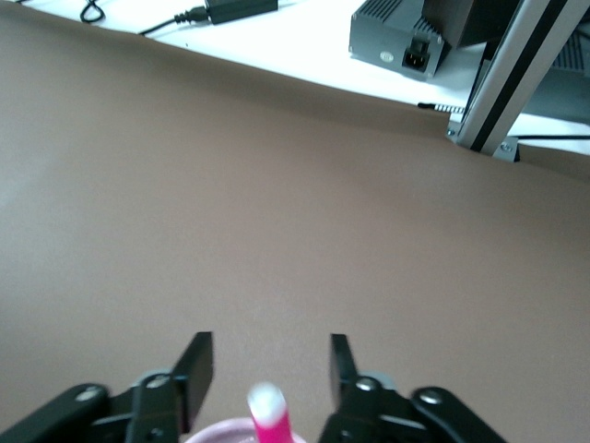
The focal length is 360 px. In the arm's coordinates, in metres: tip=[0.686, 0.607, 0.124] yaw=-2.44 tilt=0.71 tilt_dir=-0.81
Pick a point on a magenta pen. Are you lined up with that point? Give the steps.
Magenta pen: pixel (268, 414)
Where the gripper would land if it went straight down: (291, 395)
Offset right in the picture ≈ -0.005 m
Offset up in the picture ≈ -0.022 m
Picture right, in the arm's axes = (cos(yaw), sin(yaw)) = (cos(-2.44), sin(-2.44)) = (-0.764, -0.645)
Picture up, in the arm's axes = (-sin(yaw), cos(yaw)) = (0.645, -0.764)
Move = offset right × picture right + offset up × picture up = -0.005 × (-0.764, -0.645) + (-0.022) × (0.645, -0.764) = (-0.010, 0.020) m
Target = tip + move = (0.686, 0.607) + (-0.010, 0.020) = (0.676, 0.627) m
Distance to move = √((-0.010)² + 0.020²) = 0.022 m
Lined up (within 0.02 m)? 0.022 ≥ 0.02, so no
